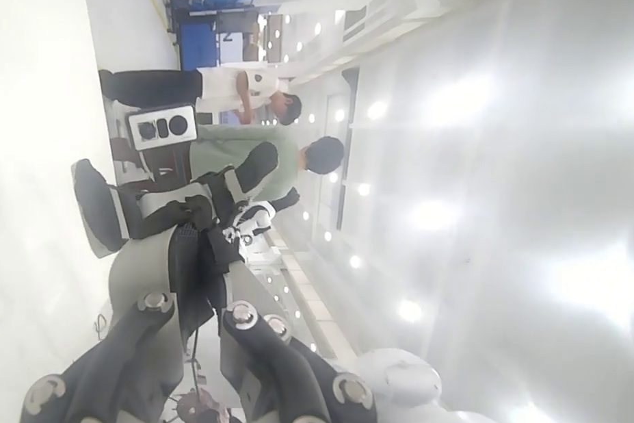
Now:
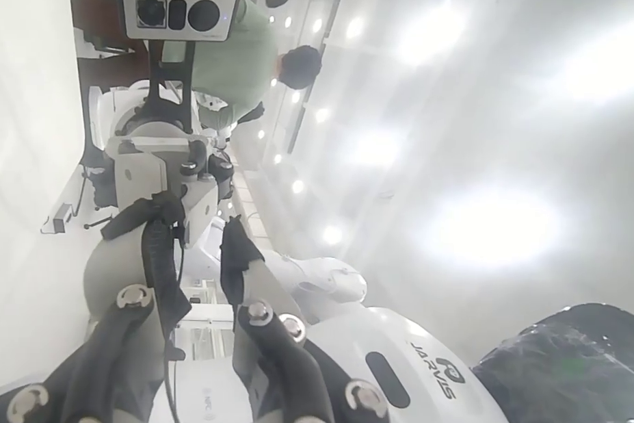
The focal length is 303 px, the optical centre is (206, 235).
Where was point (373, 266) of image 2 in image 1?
[473, 345]
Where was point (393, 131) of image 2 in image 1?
[447, 193]
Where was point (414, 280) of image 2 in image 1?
[536, 360]
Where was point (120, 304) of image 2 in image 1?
moved
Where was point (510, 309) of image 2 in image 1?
out of view
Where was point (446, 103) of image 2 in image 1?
[499, 158]
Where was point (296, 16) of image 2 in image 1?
[318, 112]
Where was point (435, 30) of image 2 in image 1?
[460, 97]
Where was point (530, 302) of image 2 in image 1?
out of view
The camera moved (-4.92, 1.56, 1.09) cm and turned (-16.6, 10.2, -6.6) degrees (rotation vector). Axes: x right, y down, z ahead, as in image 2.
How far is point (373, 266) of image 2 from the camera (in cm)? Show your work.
In image 1: (473, 345)
Lens distortion: small
With the camera's turn undone = (473, 345) rotated by (16.6, -10.2, 6.6) degrees = (370, 267)
Disparity in x = 370 − 373 = -3 px, too small to triangulate
Estimated depth ≈ 453.1 cm
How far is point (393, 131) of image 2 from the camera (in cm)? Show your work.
In image 1: (447, 193)
Lens distortion: small
With the camera's turn undone = (447, 193) rotated by (16.6, -10.2, 6.6) degrees = (389, 133)
Disparity in x = 389 − 393 = -4 px, too small to triangulate
Estimated depth ≈ 419.8 cm
